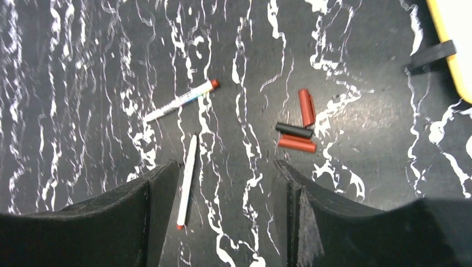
Between saying the reddish-brown pen cap at x=307, y=105 is on the photo's right and saying it is on the photo's left, which is accurate, the second or the first?
Answer: the first
Panning which way, left or right, would bring the reddish-brown pen cap at x=307, y=105 through the centre of the view before it exits?
Answer: right
